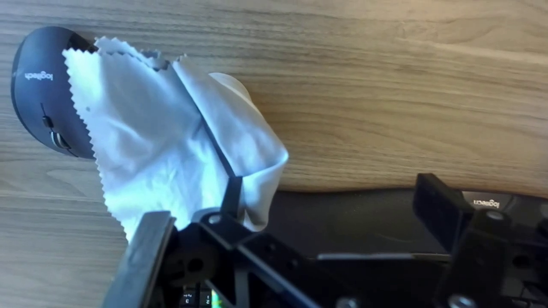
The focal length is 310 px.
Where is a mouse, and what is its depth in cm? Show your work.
Pixel: (45, 96)
Edge pixels: (51, 148), (54, 26)
Apparent size = √((54 − 51)² + (148 − 26)²) = 122 px
Real size ≈ 9.4 cm
Distance = focal length × real size / apparent size = 310 × 9.4 / 122 = 23.9 cm
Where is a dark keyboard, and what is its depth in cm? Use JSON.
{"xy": [353, 223], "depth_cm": 29.1}
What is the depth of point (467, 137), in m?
0.280
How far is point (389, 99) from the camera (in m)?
0.268
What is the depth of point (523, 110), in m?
0.271
